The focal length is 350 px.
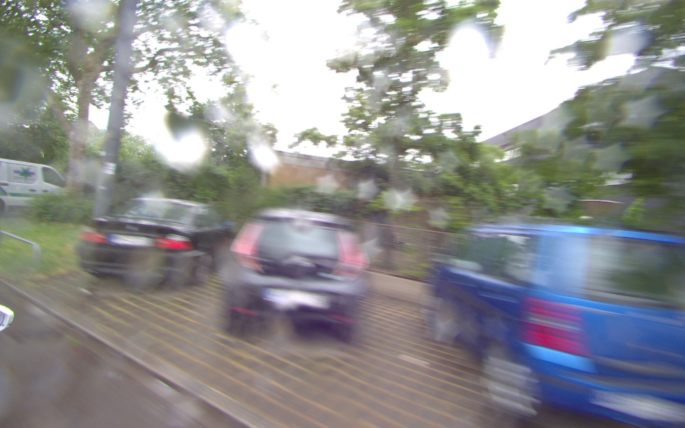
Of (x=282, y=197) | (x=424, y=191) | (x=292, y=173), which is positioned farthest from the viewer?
(x=292, y=173)

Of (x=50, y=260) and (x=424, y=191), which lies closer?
(x=50, y=260)

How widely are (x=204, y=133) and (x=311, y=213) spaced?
24.5m

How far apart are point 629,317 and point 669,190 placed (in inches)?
252

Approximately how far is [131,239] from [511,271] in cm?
508

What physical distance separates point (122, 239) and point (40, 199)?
339 inches

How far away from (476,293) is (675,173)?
5533 millimetres

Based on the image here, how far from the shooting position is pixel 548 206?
16719 millimetres

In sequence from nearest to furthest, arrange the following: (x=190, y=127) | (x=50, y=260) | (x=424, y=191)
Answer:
(x=50, y=260) < (x=424, y=191) < (x=190, y=127)

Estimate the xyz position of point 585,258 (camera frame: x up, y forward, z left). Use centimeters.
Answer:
(-36, 373, -256)

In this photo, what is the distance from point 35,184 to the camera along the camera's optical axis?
1231cm

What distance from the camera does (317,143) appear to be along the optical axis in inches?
689

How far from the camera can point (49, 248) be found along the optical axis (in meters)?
7.17

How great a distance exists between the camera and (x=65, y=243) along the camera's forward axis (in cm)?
798

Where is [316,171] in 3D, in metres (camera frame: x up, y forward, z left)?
(2.90, 20.24, 1.59)

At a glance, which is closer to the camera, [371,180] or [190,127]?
[371,180]

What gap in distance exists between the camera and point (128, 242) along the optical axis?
5.09 metres

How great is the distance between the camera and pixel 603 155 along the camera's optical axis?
6.27m

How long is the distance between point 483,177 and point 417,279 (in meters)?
11.2

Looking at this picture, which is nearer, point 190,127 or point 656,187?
point 656,187

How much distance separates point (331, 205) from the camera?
1024 cm

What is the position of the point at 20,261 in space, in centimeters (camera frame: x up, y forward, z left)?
(-61, 588, 541)

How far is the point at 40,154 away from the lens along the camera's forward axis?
27529 mm
